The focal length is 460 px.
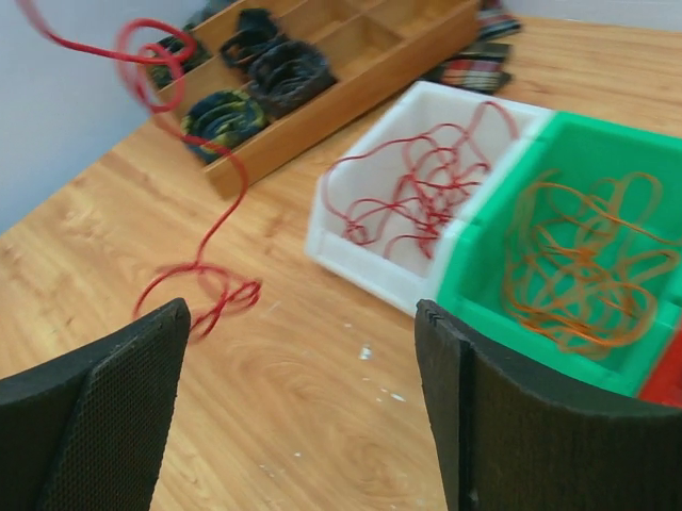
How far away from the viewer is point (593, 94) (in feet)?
1.526

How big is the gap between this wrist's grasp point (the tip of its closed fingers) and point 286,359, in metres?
0.221

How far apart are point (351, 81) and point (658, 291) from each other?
1.111 ft

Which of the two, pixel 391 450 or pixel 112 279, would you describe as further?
pixel 112 279

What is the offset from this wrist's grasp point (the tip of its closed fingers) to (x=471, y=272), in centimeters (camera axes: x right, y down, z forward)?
(9.9, -0.8, 15.9)

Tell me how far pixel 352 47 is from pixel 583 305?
396 millimetres

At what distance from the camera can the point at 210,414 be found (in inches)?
13.52

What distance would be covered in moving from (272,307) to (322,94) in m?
0.228

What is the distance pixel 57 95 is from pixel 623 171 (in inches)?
25.12

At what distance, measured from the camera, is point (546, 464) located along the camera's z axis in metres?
0.065

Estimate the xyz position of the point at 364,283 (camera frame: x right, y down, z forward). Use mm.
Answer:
(17, 21, 346)

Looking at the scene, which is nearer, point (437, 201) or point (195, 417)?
point (195, 417)

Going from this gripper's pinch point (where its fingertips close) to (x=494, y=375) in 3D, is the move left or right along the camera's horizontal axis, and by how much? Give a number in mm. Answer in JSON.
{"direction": "right", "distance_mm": 41}

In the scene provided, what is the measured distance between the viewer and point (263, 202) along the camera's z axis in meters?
0.475

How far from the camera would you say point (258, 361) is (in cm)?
36.2

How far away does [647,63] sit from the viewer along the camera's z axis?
0.474 metres

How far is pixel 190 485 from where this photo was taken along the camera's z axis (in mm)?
313

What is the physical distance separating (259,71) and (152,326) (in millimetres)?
440

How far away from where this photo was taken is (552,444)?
0.063 metres

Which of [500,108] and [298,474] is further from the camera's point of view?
[500,108]

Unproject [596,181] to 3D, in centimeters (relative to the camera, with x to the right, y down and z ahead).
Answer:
(18.9, -5.5, 34.6)

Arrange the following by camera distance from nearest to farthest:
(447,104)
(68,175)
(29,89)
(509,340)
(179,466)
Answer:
1. (509,340)
2. (179,466)
3. (447,104)
4. (29,89)
5. (68,175)

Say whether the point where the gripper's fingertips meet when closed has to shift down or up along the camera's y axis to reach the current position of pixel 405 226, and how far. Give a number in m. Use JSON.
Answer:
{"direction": "up", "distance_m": 0.044}

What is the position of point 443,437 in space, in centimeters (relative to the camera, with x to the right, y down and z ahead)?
(2.6, 4.5, 11.5)

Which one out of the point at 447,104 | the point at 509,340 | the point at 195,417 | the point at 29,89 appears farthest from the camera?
the point at 29,89

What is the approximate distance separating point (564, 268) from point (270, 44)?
14.77 inches

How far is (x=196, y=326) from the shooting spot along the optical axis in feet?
1.303
